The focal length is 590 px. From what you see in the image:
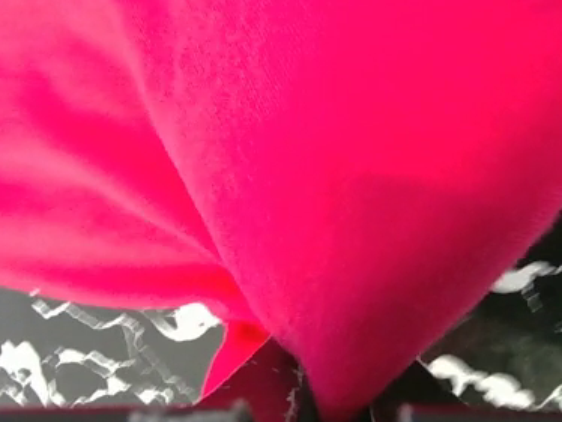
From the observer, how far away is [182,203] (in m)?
0.151

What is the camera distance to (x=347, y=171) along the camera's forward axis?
0.120 meters

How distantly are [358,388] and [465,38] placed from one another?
70mm

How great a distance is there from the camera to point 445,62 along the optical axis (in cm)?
11.5

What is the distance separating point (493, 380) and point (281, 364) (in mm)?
83

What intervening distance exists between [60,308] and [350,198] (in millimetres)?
198

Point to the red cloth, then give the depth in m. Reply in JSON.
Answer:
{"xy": [352, 132], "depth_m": 0.120}

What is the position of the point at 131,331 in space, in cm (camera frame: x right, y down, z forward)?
(-6.0, 4.9, 24.5)

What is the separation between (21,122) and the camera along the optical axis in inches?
6.99

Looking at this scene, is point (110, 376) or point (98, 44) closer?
point (98, 44)

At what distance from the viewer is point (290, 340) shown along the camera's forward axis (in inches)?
4.16

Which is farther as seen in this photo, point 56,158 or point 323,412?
point 56,158

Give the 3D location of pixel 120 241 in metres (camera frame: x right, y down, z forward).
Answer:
(-0.044, 0.008, 0.168)

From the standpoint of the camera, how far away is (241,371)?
0.093 metres

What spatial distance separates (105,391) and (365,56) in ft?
0.682

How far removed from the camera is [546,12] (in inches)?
4.27

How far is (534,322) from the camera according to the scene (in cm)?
14.2

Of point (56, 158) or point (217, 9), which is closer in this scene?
point (217, 9)
